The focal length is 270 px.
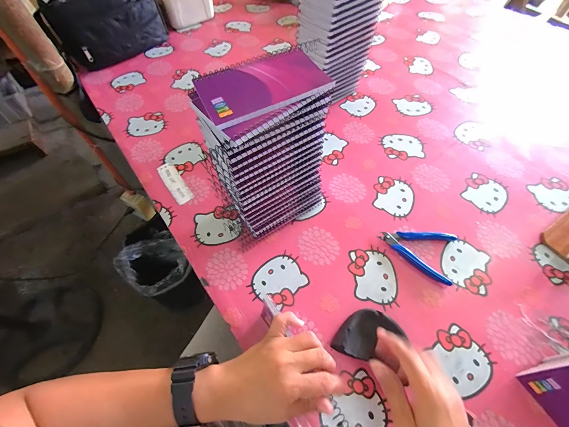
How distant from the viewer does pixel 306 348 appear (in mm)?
276

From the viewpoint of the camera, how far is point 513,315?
0.374 meters

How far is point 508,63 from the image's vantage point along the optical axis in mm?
707

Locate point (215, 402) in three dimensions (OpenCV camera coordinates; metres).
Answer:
(-0.068, 0.185, 0.260)

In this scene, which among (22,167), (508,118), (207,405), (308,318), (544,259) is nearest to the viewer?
(207,405)

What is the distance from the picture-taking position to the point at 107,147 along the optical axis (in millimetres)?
784

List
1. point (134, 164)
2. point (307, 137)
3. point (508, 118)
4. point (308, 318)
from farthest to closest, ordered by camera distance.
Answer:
point (508, 118) > point (134, 164) > point (308, 318) > point (307, 137)

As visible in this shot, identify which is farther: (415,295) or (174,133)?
(174,133)

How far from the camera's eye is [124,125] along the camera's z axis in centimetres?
58.8

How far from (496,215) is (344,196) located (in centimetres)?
26.2

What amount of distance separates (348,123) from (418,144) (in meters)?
0.151

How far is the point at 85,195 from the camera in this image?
1.506 metres

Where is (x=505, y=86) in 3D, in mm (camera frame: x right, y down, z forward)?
(537, -310, 646)

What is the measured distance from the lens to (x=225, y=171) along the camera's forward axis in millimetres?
288

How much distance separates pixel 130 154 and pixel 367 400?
1.902ft

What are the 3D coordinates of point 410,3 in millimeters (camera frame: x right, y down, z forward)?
(420, -701, 887)

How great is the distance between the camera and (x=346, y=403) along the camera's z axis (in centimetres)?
33.0

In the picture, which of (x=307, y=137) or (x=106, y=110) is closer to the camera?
(x=307, y=137)

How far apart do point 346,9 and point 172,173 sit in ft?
1.391

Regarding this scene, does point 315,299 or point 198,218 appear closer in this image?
point 315,299

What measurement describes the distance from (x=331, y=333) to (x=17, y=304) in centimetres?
155.7

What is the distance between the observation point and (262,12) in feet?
2.813

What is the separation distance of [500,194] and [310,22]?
18.30 inches
